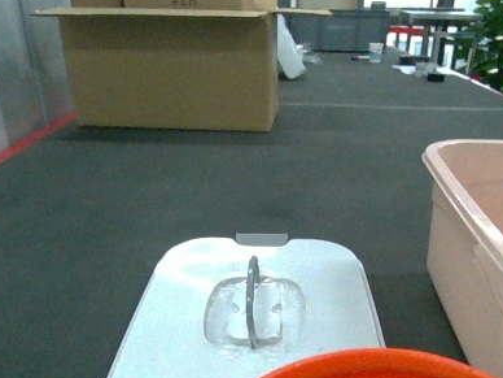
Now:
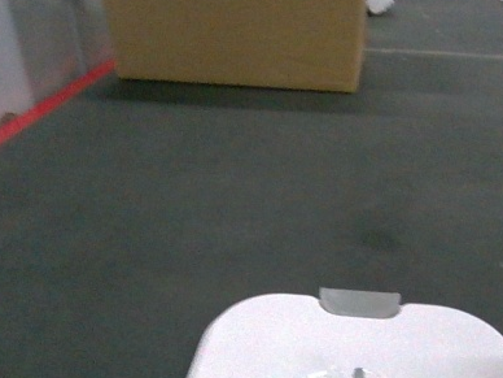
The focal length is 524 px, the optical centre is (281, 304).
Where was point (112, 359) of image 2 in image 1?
[96, 277]
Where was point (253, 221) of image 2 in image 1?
[190, 208]
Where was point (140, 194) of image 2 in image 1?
[105, 196]
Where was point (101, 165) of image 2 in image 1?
[72, 181]
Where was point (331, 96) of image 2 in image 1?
[250, 134]
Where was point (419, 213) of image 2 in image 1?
[309, 199]
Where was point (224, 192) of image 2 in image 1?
[168, 193]
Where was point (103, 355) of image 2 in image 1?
[90, 276]
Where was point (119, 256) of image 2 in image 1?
[94, 229]
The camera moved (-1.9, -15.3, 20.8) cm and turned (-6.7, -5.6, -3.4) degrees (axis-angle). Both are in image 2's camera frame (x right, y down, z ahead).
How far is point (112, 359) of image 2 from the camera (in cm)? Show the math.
Match in image 1: (96, 277)
Lens distortion: small
Corrected for the turn = (96, 277) rotated by (6.7, 5.6, 3.4) degrees = (153, 207)
Parallax in y = 207 - 359 = -152 px
Pixels from centre = 207 - 304 = -97 px
Depth = (focal length · move down - pixels from centre · move ahead) / parallax = (524 · (-15.3) - (-97) · 20.8) / (-152) = (-8017.2 - (-2017.6)) / (-152) = -5999.6 / (-152) = 39.5 cm
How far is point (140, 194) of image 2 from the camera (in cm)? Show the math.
Match in image 1: (105, 196)
Lens distortion: small
Corrected for the turn = (105, 196) rotated by (6.7, 5.6, 3.4) degrees = (164, 125)
Parallax in y = 125 - 194 = -69 px
Pixels from centre = 125 - 304 = -179 px
Depth = (focal length · move down - pixels from centre · move ahead) / parallax = (524 · (-15.3) - (-179) · 20.8) / (-69) = (-8017.2 - (-3723.2)) / (-69) = -4294 / (-69) = 62.2 cm
